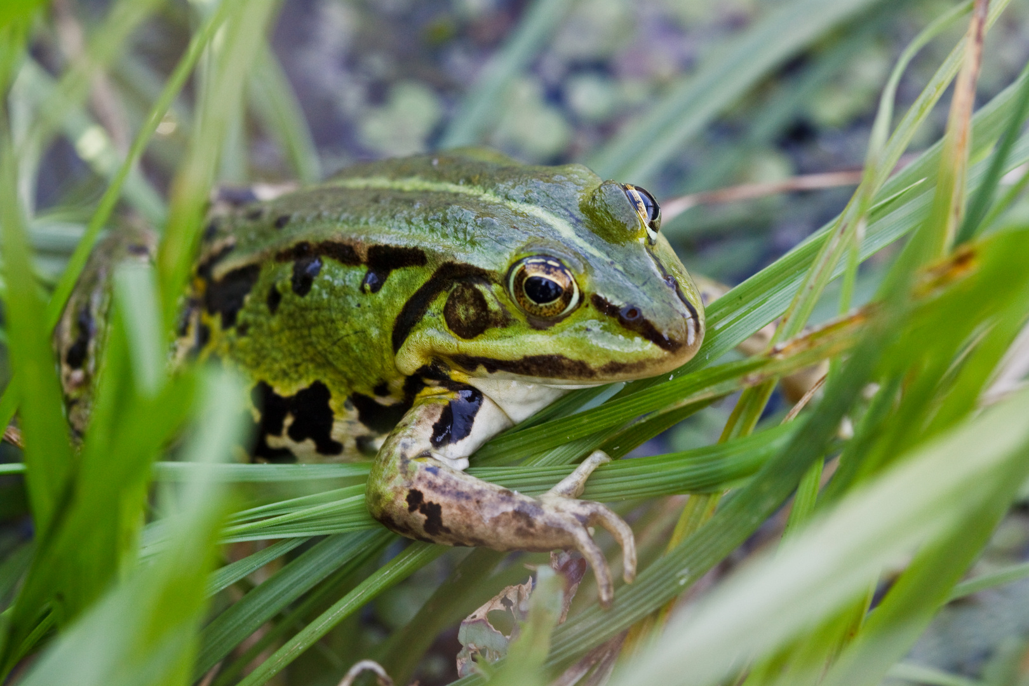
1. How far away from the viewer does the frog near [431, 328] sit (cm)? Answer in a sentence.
The camera is 8.5 cm from the frog near [431, 328].
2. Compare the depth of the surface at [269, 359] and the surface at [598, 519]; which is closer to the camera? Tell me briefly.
The surface at [598, 519].
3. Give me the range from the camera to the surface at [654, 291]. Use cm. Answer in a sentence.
It's 7.8 cm away.
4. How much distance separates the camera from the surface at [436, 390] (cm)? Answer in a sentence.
The depth is 8.7 cm.
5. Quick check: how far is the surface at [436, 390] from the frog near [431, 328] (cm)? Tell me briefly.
roughly 0.6 cm
